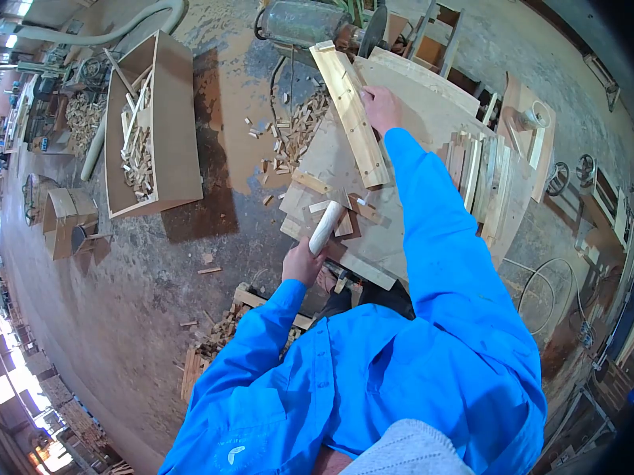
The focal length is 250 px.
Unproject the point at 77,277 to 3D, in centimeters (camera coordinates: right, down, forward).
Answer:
(-325.0, 54.5, 208.4)

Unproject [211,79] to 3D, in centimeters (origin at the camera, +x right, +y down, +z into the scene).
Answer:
(-77.3, -120.8, 144.4)

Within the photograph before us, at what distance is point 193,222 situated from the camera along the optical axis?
1590mm

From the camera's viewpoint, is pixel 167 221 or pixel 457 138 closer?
pixel 457 138

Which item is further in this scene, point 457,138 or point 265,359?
point 457,138

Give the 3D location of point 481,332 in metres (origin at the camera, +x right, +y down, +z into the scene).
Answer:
(0.160, 0.090, 0.181)

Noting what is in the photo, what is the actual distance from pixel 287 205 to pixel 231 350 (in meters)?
0.379

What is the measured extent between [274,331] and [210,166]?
4.657 ft

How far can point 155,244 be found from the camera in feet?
5.592

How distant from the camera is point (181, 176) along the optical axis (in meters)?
1.426

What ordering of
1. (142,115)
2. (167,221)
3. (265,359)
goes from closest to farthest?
(265,359) < (142,115) < (167,221)

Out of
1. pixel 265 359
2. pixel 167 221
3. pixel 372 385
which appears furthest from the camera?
pixel 167 221

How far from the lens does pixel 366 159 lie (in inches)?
21.81

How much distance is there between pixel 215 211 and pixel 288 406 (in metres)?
1.515

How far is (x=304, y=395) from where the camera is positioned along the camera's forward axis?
0.836ft

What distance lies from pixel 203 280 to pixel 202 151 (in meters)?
0.947

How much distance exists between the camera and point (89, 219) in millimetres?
1727

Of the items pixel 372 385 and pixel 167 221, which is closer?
pixel 372 385

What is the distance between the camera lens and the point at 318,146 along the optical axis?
0.585m

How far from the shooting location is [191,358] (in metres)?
0.925

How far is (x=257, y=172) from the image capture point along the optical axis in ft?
4.815

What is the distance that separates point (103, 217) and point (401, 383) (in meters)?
2.749

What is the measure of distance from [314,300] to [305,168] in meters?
1.084
